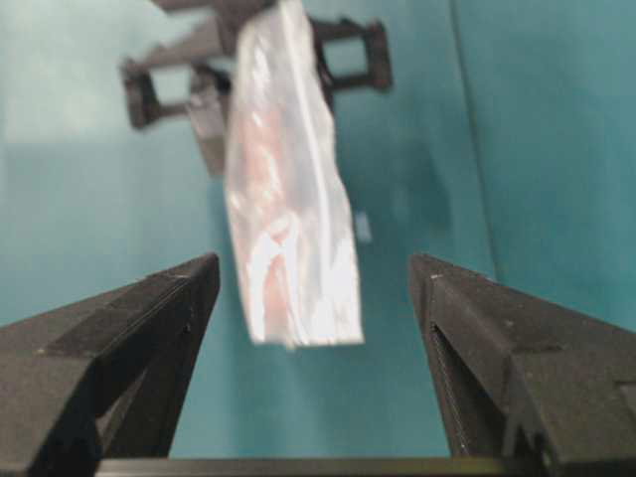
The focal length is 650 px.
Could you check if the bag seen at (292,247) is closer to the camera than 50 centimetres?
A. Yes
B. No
A
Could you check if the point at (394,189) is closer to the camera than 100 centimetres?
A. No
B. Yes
B
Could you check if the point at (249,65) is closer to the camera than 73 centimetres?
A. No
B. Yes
B
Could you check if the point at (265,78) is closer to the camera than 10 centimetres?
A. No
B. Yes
A
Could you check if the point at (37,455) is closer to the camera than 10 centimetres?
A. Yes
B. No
A
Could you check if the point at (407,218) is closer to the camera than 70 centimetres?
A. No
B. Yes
B
